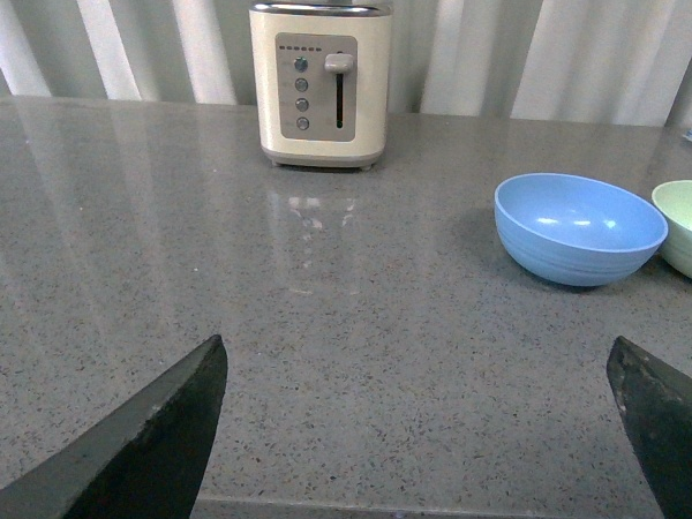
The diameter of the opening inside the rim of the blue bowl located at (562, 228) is 5.0 in.
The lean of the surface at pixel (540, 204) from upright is 28°.
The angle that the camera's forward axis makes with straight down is 57°.
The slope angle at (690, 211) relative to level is 57°.
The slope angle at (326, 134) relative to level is 88°.
